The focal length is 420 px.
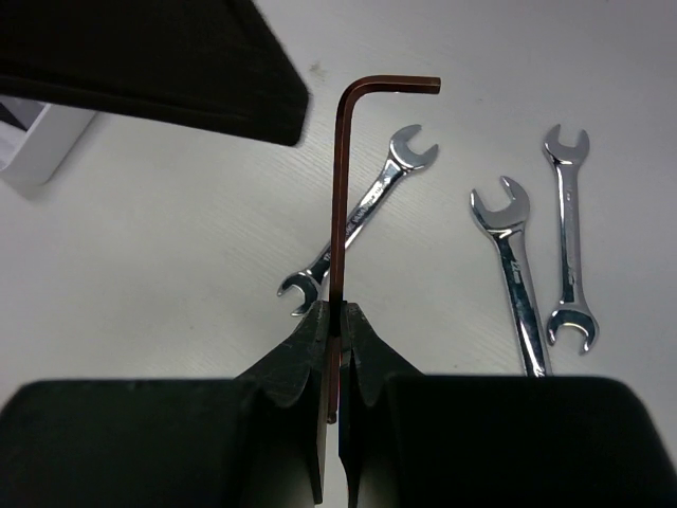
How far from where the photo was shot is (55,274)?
373 mm

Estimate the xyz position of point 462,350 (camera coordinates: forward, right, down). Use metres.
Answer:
(0.309, 0.095, 0.073)

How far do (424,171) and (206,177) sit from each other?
0.610 feet

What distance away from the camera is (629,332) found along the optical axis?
0.293 metres

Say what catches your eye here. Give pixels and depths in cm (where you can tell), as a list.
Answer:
- table [243, 228]: 35.1 cm
- dark red-brown L-shaped hex key [341, 191]

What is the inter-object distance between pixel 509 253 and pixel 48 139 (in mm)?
401

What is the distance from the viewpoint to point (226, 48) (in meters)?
0.079

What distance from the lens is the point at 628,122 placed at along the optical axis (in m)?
0.314

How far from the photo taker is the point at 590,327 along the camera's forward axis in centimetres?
29.5

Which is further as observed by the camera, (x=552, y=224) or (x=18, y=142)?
(x=18, y=142)

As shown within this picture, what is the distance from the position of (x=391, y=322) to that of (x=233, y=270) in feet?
0.448

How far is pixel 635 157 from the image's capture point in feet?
1.016

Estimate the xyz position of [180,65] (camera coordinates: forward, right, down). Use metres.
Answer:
(0.077, -0.029, -0.035)

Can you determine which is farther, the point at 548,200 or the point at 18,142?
the point at 18,142

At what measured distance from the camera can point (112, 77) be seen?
0.245 feet

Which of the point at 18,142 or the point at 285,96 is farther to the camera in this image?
the point at 18,142

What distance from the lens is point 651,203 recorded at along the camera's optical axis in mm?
303

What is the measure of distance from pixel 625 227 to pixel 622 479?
1.112 ft
